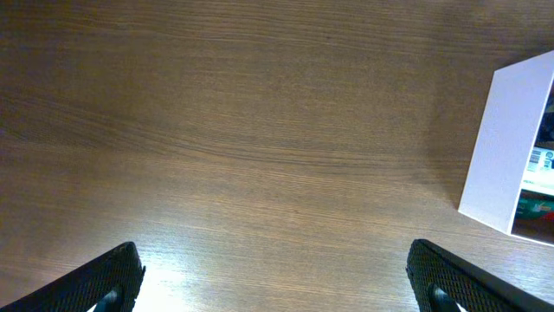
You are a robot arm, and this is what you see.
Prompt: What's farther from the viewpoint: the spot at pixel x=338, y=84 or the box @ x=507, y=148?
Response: spot at pixel x=338, y=84

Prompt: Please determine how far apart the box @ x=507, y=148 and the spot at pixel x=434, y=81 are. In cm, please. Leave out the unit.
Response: 11.9

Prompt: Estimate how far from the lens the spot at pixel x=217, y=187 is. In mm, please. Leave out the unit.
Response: 408

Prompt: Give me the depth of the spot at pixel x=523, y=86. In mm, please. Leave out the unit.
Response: 303

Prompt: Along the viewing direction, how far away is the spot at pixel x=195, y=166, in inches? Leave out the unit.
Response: 16.1

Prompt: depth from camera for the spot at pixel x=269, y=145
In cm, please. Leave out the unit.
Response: 39.7

